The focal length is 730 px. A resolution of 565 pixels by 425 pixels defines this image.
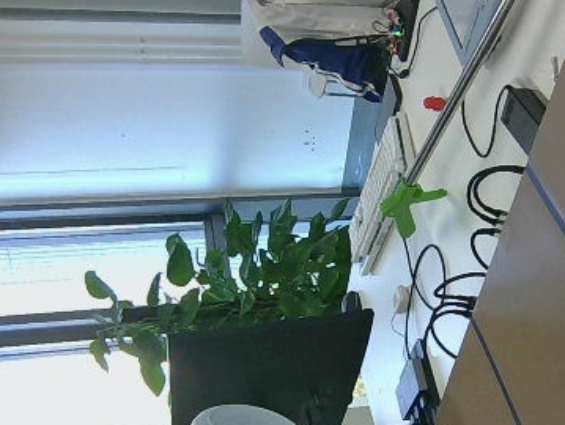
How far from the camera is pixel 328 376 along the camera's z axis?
1209 mm

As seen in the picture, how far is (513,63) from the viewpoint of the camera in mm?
917

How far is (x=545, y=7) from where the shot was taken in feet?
2.735

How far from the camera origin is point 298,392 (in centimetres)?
121.7

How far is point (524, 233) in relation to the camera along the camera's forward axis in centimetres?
75.4

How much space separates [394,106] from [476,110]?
37.9 centimetres

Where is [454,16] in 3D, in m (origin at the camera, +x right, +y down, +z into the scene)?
(0.246, -0.282, 1.045)

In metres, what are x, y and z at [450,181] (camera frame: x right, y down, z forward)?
(0.263, -0.049, 1.131)

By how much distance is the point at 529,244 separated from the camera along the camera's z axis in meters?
0.744

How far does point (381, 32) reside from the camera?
63.88 inches

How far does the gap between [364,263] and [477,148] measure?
62.5cm

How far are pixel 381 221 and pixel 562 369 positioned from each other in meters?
0.789

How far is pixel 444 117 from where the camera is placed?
0.984 metres

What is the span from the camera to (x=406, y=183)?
1.104m

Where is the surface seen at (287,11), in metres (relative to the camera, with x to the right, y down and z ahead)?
(0.012, -0.433, 1.614)
